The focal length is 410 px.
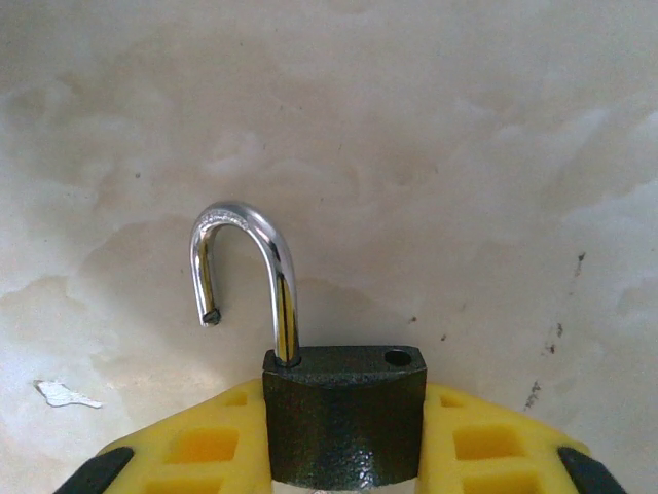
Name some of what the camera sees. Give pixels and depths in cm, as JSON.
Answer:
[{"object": "shackle", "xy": [269, 247], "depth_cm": 7.7}, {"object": "bench", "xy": [463, 154], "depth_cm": 8.2}, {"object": "padlock", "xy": [344, 407], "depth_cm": 7.6}]

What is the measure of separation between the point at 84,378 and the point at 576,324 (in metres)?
0.116

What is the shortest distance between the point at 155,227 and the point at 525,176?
0.079 meters

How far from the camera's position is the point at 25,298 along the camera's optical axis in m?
0.094

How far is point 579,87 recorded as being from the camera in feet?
0.256

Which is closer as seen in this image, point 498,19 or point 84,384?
point 498,19

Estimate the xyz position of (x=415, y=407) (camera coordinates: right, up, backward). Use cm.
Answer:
(1.7, -3.0, -7.8)

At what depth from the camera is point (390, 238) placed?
0.087m

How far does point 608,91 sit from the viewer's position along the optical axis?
0.078 metres

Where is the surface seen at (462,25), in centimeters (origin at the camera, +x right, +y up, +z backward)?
(2.6, 4.3, -7.7)

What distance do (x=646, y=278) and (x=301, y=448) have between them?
0.260ft

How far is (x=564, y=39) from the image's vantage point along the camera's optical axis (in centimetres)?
7.7

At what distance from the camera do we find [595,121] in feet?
0.260

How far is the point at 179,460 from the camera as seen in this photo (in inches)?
2.53

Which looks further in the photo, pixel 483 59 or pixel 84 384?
pixel 84 384

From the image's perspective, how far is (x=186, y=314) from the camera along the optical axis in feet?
0.305

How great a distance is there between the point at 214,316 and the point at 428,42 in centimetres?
7.3
